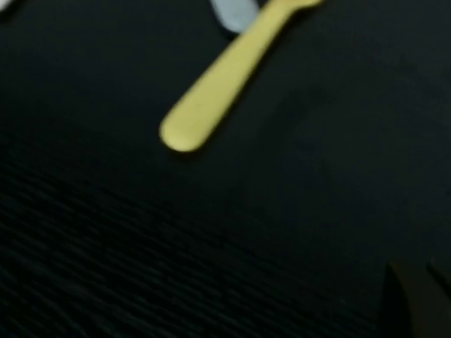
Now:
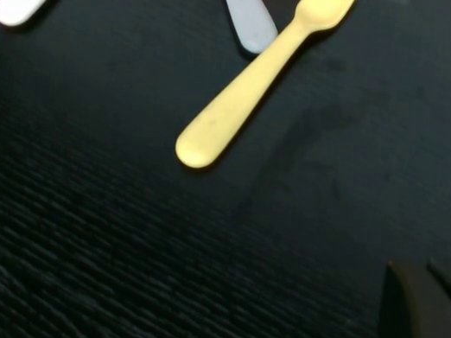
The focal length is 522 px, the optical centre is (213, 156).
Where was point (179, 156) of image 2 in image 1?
[164, 141]
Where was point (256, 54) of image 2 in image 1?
[237, 34]
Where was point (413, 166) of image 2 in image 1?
[401, 141]
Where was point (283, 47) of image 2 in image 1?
[267, 26]
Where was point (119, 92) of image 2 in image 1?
[102, 77]
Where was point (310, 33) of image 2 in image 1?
[294, 10]
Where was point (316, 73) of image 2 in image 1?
[302, 51]
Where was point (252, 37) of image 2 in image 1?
[233, 16]
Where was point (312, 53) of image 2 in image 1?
[297, 31]
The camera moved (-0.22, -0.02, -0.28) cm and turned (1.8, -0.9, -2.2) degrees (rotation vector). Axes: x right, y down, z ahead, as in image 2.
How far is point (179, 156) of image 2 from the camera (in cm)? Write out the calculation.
Match in image 1: (164, 141)
Lens distortion: small
With the camera's turn undone = (164, 141) rotated by (-1.8, 0.9, 2.2) degrees = (173, 156)
Parallax in x = 173 - 179 = -6 px, too small to triangulate
Depth ≈ 27.7 cm
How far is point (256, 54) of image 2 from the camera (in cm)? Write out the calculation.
Match in image 1: (237, 34)
Lens distortion: small
With the camera's turn undone = (237, 34) rotated by (-1.8, 0.9, 2.2) degrees = (249, 52)
Parallax in x = 249 - 256 = -7 px, too small to triangulate
Depth ≈ 30.8 cm
